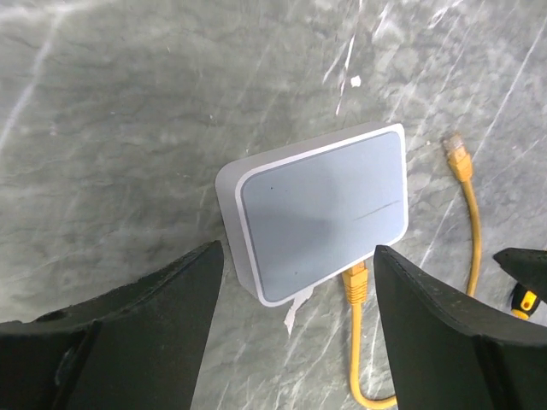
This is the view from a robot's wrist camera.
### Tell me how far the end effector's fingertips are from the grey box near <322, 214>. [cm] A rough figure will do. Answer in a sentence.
I estimate 4 centimeters.

